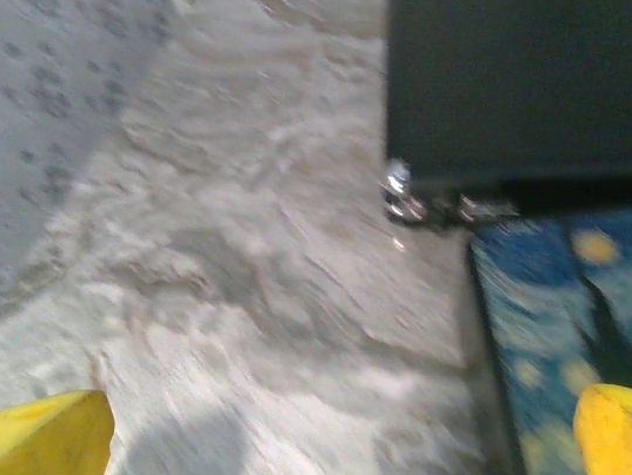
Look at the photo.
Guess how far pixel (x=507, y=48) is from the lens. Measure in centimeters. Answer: ~30.9 centimeters
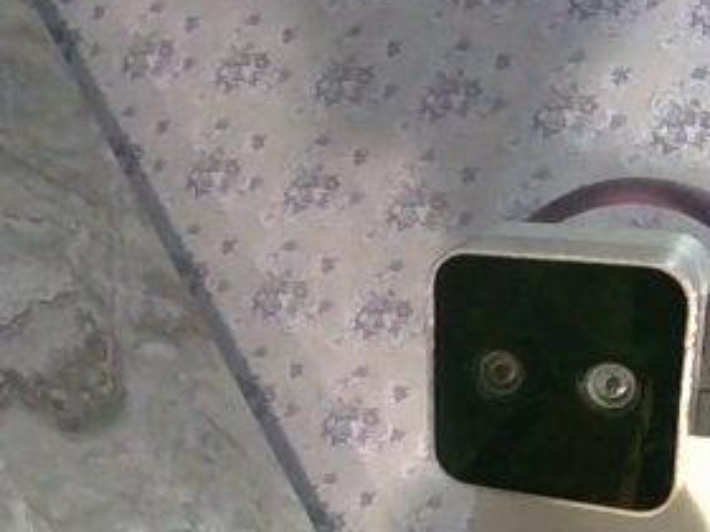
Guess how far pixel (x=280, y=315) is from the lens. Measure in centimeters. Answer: ~80.0 centimeters
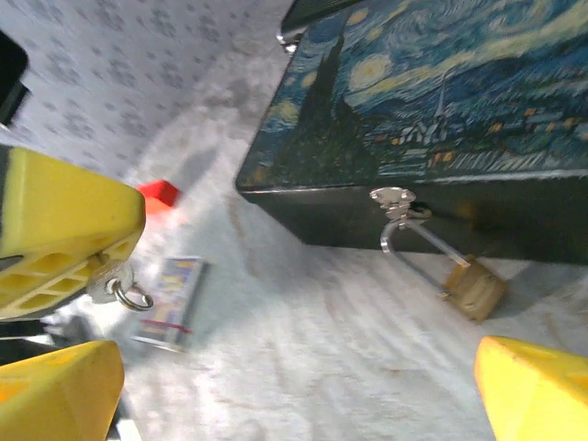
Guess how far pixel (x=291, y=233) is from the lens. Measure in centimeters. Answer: ~32.1 centimeters
